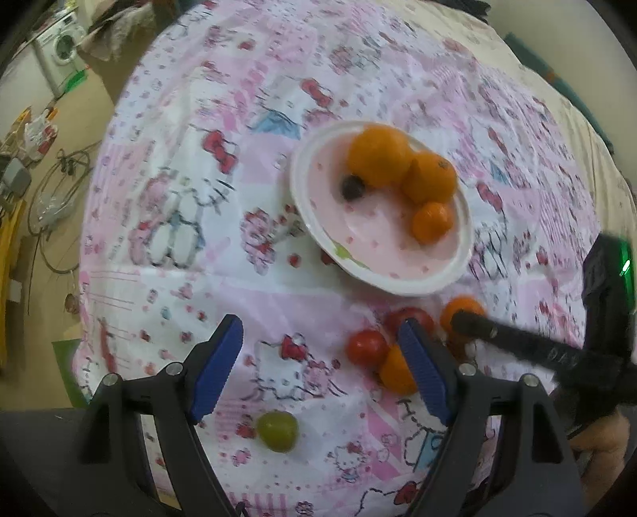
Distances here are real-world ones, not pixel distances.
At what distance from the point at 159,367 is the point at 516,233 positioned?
1.378ft

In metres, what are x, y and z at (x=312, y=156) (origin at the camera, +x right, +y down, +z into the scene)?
(-0.007, -0.093, 0.219)

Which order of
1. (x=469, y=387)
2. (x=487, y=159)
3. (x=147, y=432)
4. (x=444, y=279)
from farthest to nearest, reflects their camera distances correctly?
(x=487, y=159) → (x=444, y=279) → (x=147, y=432) → (x=469, y=387)

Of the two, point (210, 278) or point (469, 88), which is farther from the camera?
point (469, 88)

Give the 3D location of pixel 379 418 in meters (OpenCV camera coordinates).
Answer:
(0.048, 0.132, 0.162)

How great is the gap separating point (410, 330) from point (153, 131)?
30.9 cm

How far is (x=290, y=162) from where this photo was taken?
0.22 m

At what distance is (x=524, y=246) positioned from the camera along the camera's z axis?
0.26 meters

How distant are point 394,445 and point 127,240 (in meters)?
0.28

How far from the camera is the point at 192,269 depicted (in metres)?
0.16

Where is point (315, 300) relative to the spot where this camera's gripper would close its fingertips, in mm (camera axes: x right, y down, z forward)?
(-3, 1, 61)

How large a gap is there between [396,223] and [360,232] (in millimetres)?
44

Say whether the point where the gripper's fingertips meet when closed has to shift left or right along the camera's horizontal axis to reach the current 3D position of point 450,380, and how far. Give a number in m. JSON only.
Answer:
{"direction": "right", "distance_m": 0.044}

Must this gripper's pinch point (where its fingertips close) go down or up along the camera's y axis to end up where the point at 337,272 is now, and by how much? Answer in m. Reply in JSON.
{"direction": "up", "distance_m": 0.021}

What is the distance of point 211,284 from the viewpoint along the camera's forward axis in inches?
6.36

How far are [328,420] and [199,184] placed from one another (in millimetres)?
211

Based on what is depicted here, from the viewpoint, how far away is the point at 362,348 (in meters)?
0.17

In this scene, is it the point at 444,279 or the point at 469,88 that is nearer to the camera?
the point at 444,279

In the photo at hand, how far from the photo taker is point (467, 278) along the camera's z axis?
21.9 centimetres

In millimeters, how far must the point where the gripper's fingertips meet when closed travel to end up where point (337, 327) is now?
65

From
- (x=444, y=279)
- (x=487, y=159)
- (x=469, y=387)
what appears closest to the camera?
(x=469, y=387)

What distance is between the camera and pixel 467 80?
0.35 m

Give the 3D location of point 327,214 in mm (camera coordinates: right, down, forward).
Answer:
(7, -36, 215)

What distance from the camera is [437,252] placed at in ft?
0.75

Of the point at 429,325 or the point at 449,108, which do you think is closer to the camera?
the point at 429,325

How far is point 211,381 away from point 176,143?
214 millimetres

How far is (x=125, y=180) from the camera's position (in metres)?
0.20
